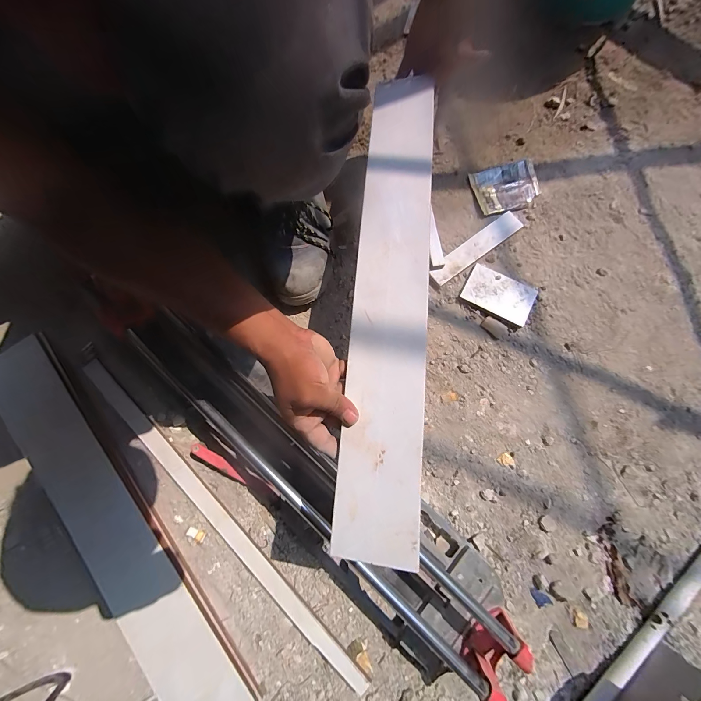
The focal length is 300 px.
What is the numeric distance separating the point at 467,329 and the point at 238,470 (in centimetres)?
41.4

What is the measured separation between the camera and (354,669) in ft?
1.277

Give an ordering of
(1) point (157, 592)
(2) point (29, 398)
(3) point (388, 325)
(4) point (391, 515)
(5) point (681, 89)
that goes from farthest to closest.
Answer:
(5) point (681, 89), (2) point (29, 398), (1) point (157, 592), (3) point (388, 325), (4) point (391, 515)

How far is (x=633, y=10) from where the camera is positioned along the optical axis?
0.687 metres

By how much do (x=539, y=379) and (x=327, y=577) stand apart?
1.413ft

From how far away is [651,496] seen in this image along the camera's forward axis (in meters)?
0.441

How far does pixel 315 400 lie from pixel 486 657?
1.317 ft

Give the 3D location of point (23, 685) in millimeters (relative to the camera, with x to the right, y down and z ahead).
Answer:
(-444, 455, 408)

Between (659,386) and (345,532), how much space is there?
539 millimetres

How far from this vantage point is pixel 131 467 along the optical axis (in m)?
0.449

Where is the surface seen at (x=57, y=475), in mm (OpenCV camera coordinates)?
(-421, 180, 432)

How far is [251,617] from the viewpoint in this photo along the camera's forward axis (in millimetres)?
417

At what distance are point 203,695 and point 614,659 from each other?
535 mm

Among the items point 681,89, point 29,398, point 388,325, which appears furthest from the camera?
point 681,89

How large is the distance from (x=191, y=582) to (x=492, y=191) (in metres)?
0.784

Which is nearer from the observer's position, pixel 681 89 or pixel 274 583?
pixel 274 583

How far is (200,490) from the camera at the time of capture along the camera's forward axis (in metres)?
0.439

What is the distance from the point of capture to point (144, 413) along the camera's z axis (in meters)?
0.466

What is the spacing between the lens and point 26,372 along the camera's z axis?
1.528 feet

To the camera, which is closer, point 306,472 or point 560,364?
point 306,472

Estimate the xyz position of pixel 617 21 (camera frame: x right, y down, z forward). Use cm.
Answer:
(59.0, -72.6, 66.3)

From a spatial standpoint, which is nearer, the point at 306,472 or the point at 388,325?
the point at 388,325

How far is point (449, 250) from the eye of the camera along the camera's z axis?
526 mm
